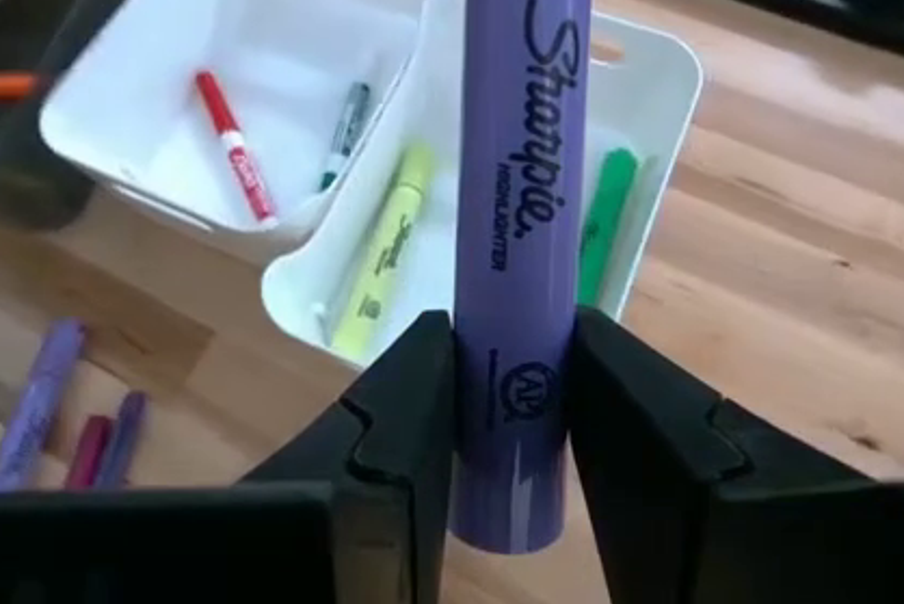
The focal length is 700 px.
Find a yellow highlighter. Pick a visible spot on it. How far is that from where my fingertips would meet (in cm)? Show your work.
Where the fingertips would meet: pixel (515, 338), depth ~ 10.9 cm
Yellow highlighter: pixel (360, 317), depth ~ 33.9 cm
Ahead = object depth - fingertip depth = 33.9 - 10.9 = 23.0 cm
Right of the fingertips ~ -5.3 cm
Down from the fingertips ~ 2.9 cm
Total distance = sqrt(ahead**2 + right**2 + down**2) = sqrt(23.0**2 + (-5.3)**2 + 2.9**2) = 23.8 cm
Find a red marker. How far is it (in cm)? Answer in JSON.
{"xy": [245, 165], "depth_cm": 38.4}
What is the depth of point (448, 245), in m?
0.367
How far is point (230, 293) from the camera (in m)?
0.366
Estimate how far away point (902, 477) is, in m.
0.315
